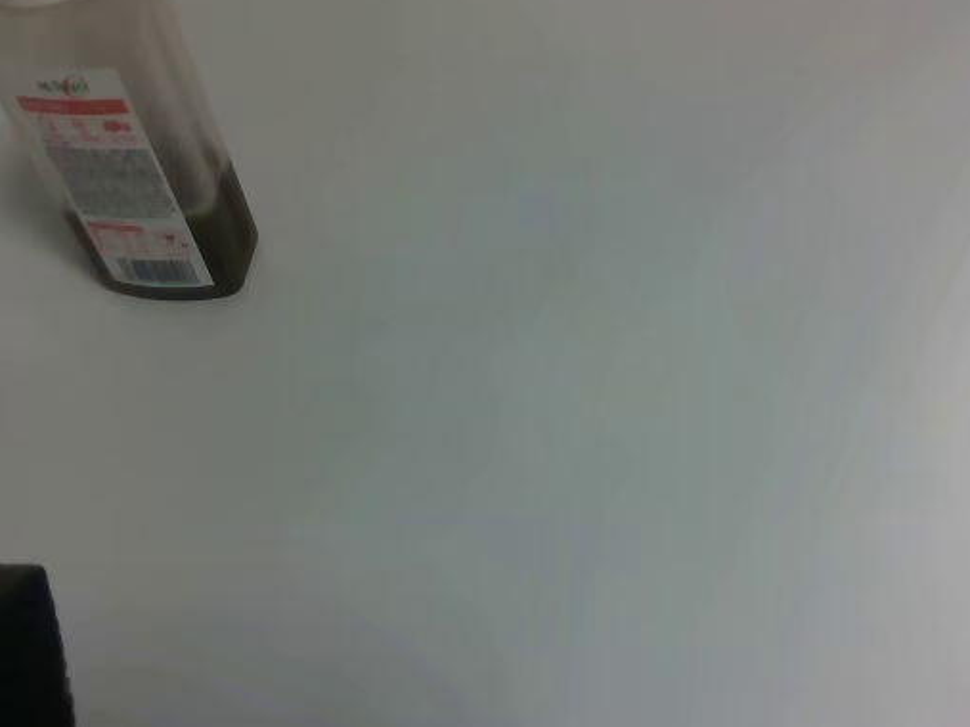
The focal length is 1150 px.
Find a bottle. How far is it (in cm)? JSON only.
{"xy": [79, 50], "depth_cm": 33.7}
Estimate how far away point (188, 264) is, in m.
0.409
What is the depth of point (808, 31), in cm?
50.5
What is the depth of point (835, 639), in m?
0.328
